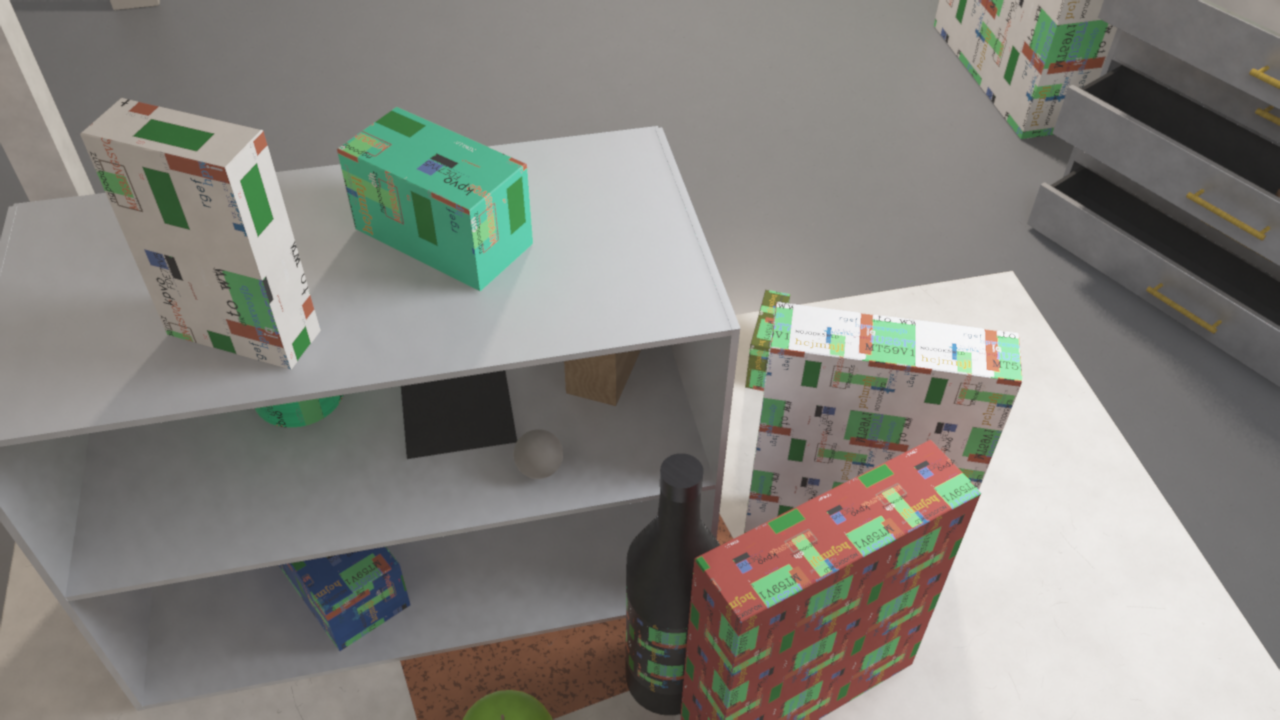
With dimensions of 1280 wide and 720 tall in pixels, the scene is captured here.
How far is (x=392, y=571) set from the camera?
0.973 m

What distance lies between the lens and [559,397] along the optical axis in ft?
3.154

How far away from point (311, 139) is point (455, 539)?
173.3cm

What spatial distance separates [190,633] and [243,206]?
1.724 feet

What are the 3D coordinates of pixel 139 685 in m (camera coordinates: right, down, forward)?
(-0.430, 0.280, 0.957)

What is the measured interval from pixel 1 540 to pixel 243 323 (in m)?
1.391

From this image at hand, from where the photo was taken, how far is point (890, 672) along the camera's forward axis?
0.979 metres

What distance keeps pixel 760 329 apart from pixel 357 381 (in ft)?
1.806

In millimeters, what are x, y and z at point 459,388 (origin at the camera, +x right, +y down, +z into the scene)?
(-156, 25, 964)

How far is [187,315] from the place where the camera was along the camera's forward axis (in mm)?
732

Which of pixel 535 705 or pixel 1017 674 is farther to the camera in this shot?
pixel 1017 674

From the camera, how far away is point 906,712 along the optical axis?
0.968 m

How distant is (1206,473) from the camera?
76.38 inches

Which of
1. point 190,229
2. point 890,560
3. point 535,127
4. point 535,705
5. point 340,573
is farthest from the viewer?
point 535,127

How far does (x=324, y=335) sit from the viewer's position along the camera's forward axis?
0.759 meters

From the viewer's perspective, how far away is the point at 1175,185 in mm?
2015

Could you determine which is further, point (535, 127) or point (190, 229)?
point (535, 127)
